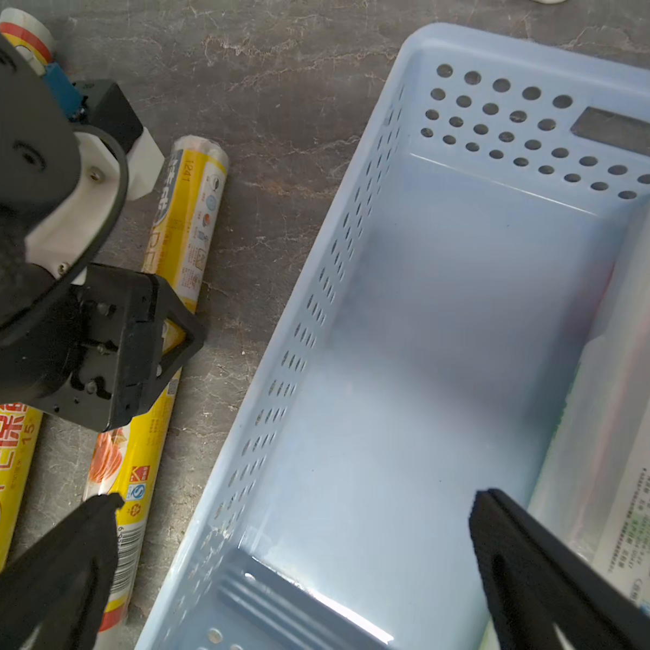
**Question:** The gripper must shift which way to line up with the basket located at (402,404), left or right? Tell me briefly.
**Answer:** The basket lies to the gripper's right.

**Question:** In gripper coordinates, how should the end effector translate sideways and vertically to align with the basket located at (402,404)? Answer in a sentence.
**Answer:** It's 69 mm to the right and 63 mm down in the gripper's frame.

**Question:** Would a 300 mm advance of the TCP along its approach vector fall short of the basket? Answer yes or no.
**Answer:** No.

